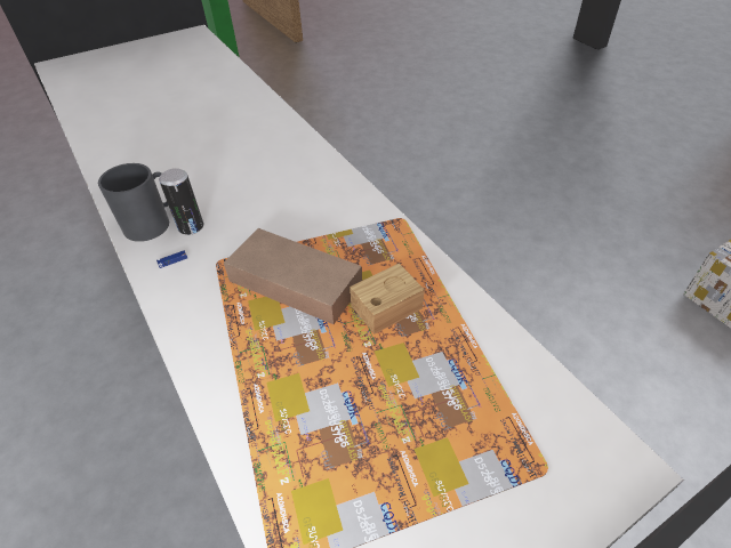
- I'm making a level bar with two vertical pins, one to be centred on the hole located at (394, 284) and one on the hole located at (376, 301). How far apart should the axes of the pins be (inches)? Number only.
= 2
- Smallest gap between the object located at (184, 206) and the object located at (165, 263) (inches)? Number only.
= 2
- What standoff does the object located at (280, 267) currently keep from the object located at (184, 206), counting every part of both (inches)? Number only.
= 6
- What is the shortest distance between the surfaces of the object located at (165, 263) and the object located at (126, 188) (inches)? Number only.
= 3
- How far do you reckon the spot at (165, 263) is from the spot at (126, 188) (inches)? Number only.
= 8
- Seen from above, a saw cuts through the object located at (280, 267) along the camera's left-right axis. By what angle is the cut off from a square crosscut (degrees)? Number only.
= 60
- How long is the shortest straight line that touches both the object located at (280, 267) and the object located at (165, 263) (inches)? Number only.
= 5
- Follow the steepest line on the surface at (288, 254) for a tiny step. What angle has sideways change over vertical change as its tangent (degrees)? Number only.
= 90
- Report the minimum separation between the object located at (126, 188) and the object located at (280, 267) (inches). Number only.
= 8
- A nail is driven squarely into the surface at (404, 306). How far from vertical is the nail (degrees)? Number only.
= 89
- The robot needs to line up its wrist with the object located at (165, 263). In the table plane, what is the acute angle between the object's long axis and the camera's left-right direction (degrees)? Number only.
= 29
